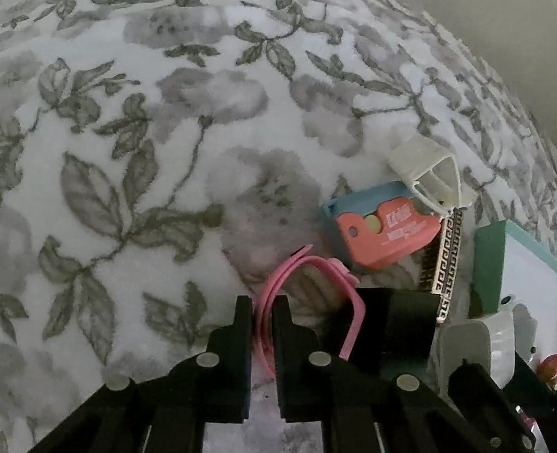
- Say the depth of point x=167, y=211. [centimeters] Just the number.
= 13.2
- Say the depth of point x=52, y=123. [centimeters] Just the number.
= 12.3
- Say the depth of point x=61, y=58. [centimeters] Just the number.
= 13.2
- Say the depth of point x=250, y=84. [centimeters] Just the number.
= 16.4
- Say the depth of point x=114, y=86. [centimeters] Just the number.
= 13.9
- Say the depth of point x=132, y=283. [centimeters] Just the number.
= 11.9
